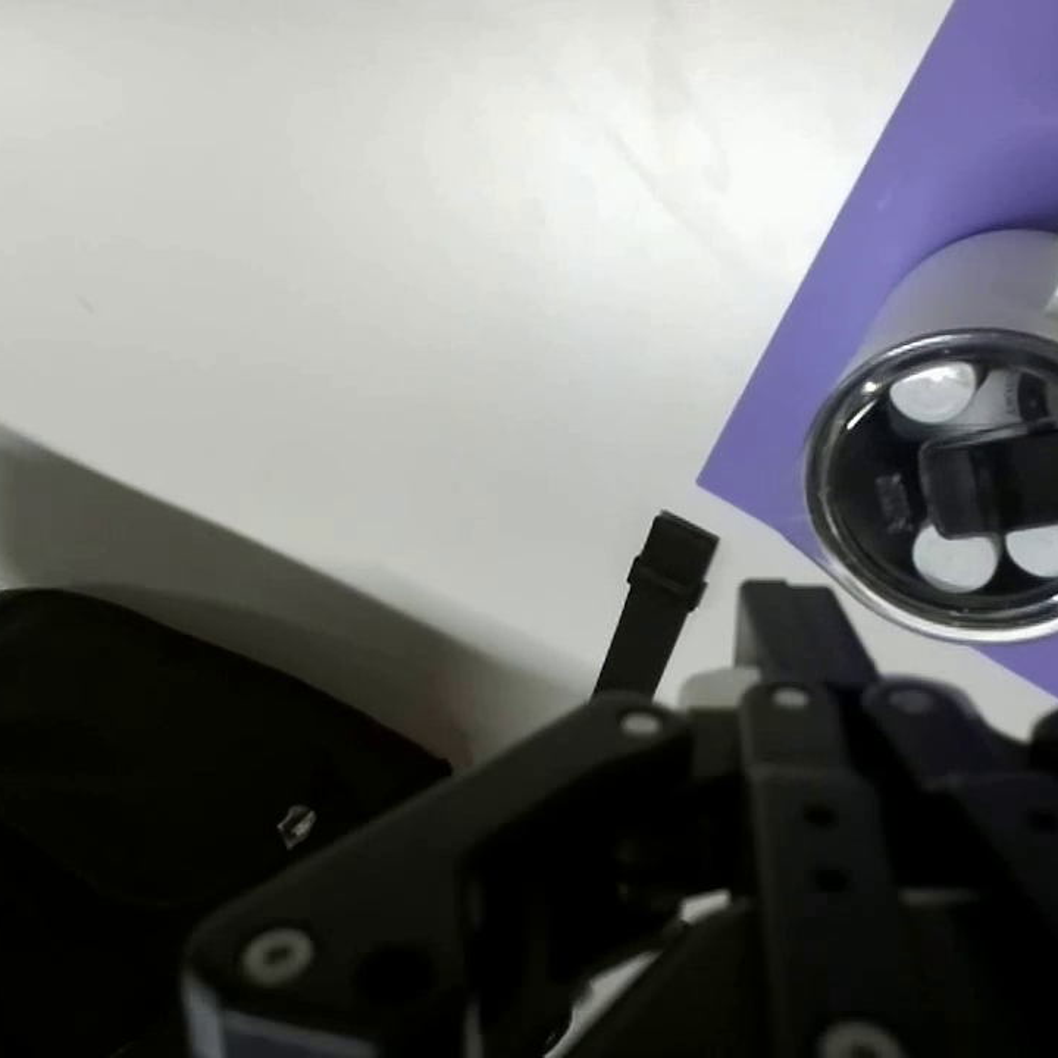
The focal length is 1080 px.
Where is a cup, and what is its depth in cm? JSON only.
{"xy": [1013, 318], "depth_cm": 25.2}
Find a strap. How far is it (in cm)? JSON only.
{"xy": [681, 548], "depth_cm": 42.9}
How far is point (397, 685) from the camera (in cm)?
54.0
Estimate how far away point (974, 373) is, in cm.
25.9
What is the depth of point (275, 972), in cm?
8.4
